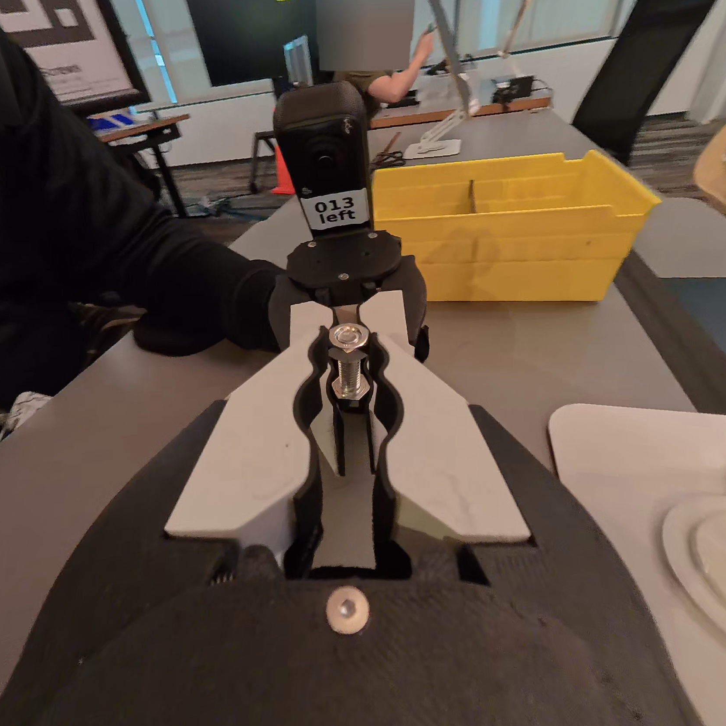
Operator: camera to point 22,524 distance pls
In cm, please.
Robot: ~24.3 cm.
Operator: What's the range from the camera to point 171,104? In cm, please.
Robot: ~439.0 cm.
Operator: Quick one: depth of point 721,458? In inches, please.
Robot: ~9.3 in.
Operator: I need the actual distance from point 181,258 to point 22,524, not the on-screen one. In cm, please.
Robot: ~27.1 cm.
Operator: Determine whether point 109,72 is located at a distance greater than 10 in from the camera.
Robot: Yes.
